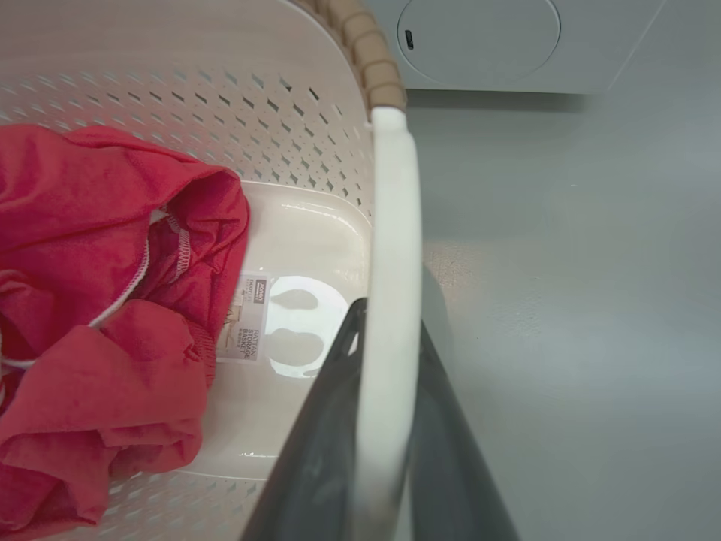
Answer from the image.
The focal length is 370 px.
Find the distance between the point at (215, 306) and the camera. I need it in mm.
Looks like 228 millimeters.

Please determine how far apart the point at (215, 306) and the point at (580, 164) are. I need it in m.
The distance is about 0.237 meters.

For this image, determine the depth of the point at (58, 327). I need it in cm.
About 18.0 centimeters from the camera.

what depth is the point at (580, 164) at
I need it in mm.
217 millimeters, roughly.

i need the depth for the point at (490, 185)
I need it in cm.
Around 23.2 centimeters.

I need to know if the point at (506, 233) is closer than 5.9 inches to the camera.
No

